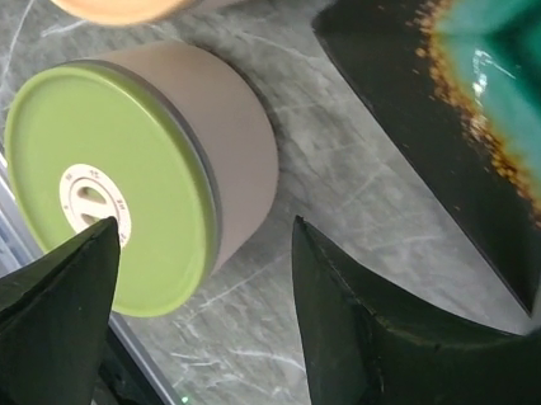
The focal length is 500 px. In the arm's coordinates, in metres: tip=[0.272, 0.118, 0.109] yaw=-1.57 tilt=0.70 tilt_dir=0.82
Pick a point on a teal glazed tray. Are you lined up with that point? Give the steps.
Teal glazed tray: pixel (457, 36)
Spot straight below the gripper: (325, 135)
Error right in the picture ≈ 0.050 m
Error up in the picture ≈ 0.050 m
Picture right, in the arm's axes = (cos(yaw), sin(yaw)) = (cos(-1.57), sin(-1.57)) = (0.001, -1.000)
Picture up, in the arm's axes = (-sin(yaw), cos(yaw)) = (1.000, 0.001)
Move = error right · picture right + error up · picture up = 0.050 · (0.001, -1.000) + 0.050 · (1.000, 0.001) = (0.050, -0.050) m
Goal = tip + move = (0.272, 0.118) + (0.050, -0.050) = (0.322, 0.068) m
Length of the move = √(0.050² + (-0.050)²) = 0.071 m
Lined up (within 0.02 m)? 0.071 ≥ 0.02, so no
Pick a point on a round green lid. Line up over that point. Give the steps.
Round green lid: pixel (97, 147)
Spot straight below the gripper: (325, 135)
Error right in the picture ≈ -0.070 m
Error up in the picture ≈ 0.004 m
Picture right, in the arm's axes = (cos(yaw), sin(yaw)) = (cos(-1.57), sin(-1.57)) = (0.001, -1.000)
Picture up, in the arm's axes = (-sin(yaw), cos(yaw)) = (1.000, 0.001)
Move = error right · picture right + error up · picture up = -0.070 · (0.001, -1.000) + 0.004 · (1.000, 0.001) = (0.004, 0.070) m
Goal = tip + move = (0.272, 0.118) + (0.004, 0.070) = (0.276, 0.188) m
Length of the move = √(0.004² + 0.070²) = 0.070 m
Already lined up (within 0.02 m)? 0.070 ≥ 0.02, so no
